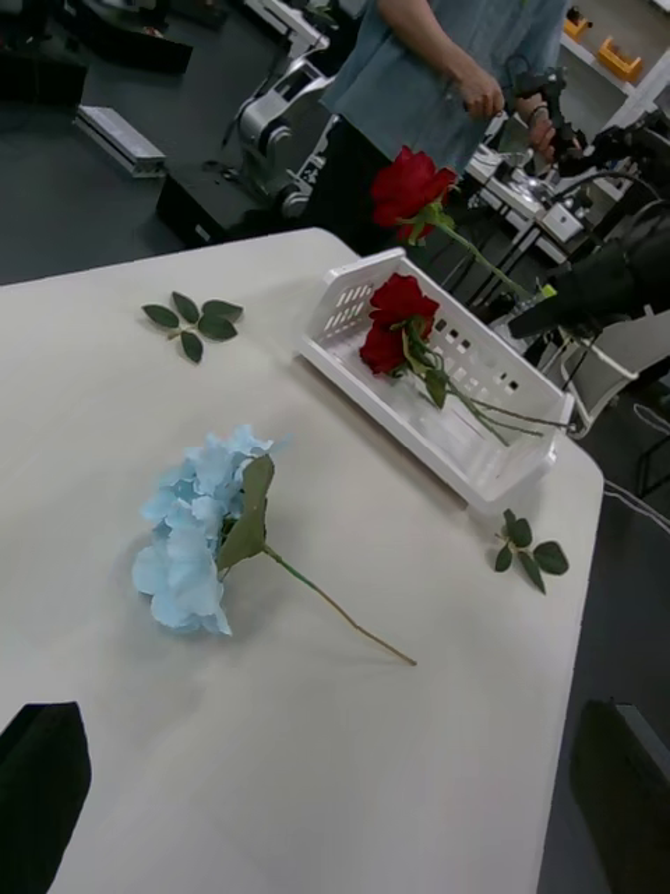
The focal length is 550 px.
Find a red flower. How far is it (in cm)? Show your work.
Location: (397, 299)
Edges: (361, 355), (422, 294)
Apparent span = √((422 − 361)² + (355 − 294)²) = 86 px
Actual span ≈ 12.1 cm
Depth = focal length × actual span / apparent span = 550 × 12.1 / 86 = 77.4 cm
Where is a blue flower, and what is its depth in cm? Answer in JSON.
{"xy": [182, 581], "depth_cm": 37.3}
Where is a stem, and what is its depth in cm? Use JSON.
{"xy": [404, 657], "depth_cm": 51.1}
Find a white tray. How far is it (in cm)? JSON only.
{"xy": [454, 444], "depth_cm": 78.4}
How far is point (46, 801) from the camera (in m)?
0.089
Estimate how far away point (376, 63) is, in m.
1.200
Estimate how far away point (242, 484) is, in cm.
38.7
